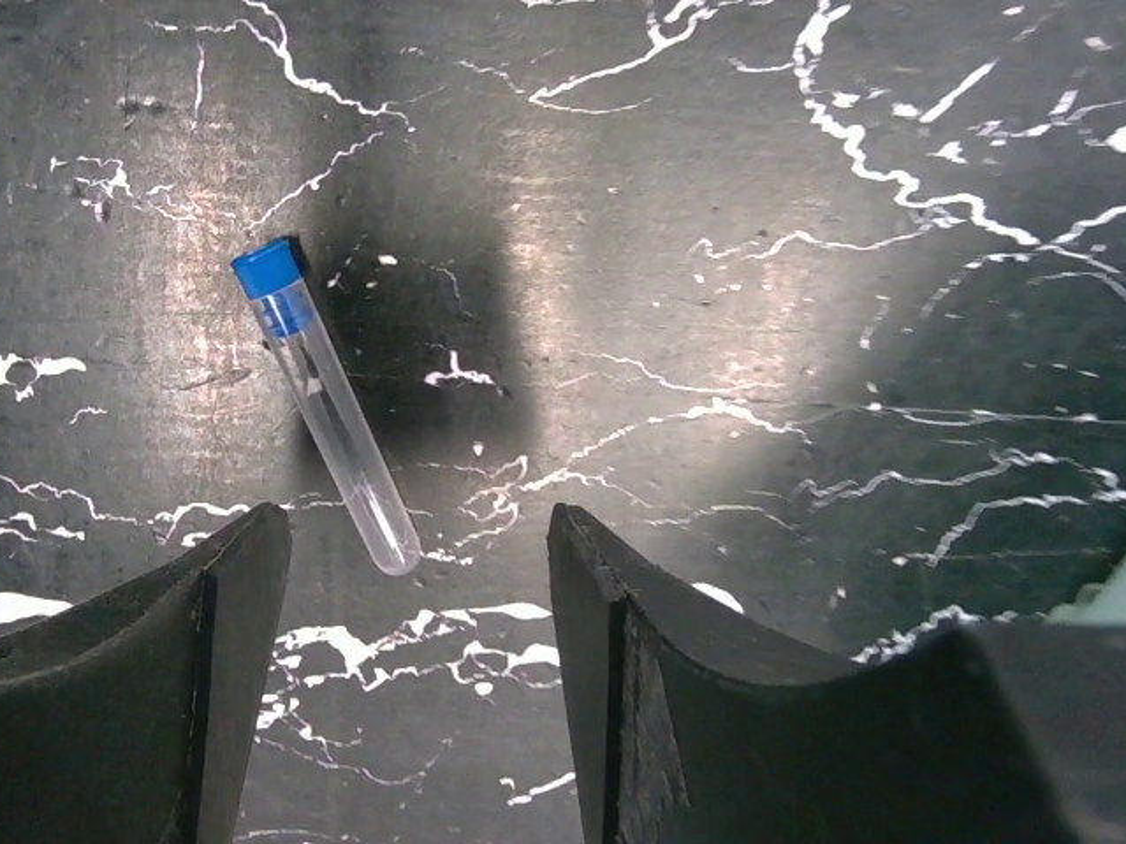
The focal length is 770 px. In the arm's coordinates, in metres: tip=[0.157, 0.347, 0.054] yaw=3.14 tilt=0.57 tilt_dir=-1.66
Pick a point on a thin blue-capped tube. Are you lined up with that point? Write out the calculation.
Thin blue-capped tube: at (324, 428)
Where the gripper would land: (410, 451)
Error right in the picture ≈ -0.020 m
Error up in the picture ≈ 0.008 m
Picture right, in the arm's axes = (cos(yaw), sin(yaw)) = (cos(3.14), sin(3.14)) = (-1.000, 0.002)
Picture up, in the arm's axes = (-sin(yaw), cos(yaw)) = (-0.002, -1.000)
Move = error right × picture right + error up × picture up = -0.020 × (-1.000, 0.002) + 0.008 × (-0.002, -1.000) = (0.020, -0.008) m
Target = tip + move = (0.157, 0.347) + (0.020, -0.008) = (0.177, 0.339) m
Length of the move = √(0.020² + (-0.008)²) = 0.022 m
Lined up (within 0.02 m)? 0.022 ≥ 0.02, so no
